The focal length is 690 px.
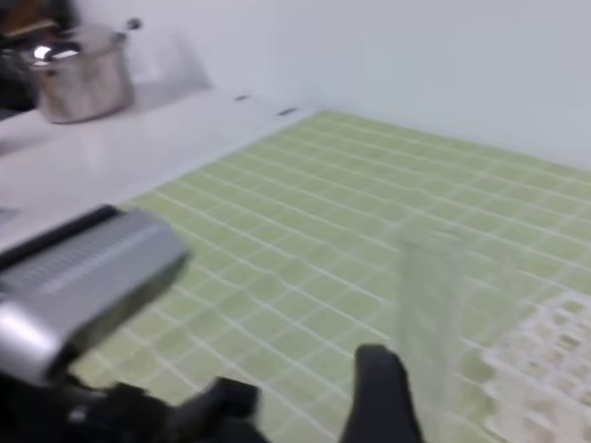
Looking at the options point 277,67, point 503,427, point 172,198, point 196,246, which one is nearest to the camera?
point 503,427

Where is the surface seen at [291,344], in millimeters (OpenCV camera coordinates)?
(-4, 112, 626)

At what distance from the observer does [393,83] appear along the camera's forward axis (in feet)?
3.454

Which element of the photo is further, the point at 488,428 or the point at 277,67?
the point at 277,67

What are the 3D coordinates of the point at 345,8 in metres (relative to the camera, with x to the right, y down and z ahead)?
(0.074, -0.320, 1.067)

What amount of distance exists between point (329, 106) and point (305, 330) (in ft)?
2.049

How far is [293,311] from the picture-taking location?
67.2 centimetres

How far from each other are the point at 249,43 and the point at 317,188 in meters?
0.491

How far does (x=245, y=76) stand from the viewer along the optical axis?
134.7 cm

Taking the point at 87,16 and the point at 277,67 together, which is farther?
the point at 87,16

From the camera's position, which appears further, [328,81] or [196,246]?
[328,81]

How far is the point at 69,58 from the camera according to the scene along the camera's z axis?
51.48 inches

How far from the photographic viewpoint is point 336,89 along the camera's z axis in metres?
1.160

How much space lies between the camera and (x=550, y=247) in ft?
2.341

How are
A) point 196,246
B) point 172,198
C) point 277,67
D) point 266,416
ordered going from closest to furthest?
point 266,416, point 196,246, point 172,198, point 277,67

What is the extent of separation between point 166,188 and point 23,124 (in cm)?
56.5

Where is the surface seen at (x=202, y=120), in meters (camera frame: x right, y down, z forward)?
(-0.170, -0.186, 1.274)

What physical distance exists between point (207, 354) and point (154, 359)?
0.163ft

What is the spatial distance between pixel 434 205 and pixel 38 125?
88.7cm

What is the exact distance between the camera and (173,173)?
1.031 m

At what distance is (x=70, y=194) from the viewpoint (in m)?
1.041

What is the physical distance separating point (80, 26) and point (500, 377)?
1210 millimetres

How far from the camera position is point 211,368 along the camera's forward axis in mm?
609
